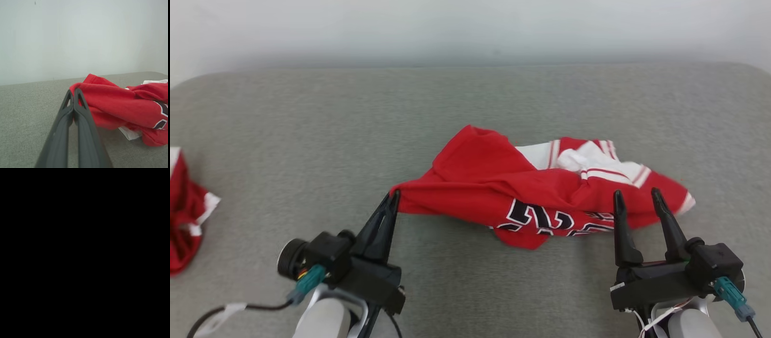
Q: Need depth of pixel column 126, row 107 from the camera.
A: The camera is 5.5 inches from pixel column 126, row 107.
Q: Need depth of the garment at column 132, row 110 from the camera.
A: The camera is 5.7 inches from the garment at column 132, row 110.
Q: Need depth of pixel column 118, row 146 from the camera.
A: The camera is 7.6 inches from pixel column 118, row 146.
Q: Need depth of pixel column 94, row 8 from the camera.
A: The camera is 18.3 inches from pixel column 94, row 8.
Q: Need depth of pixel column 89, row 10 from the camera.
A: The camera is 18.0 inches from pixel column 89, row 10.
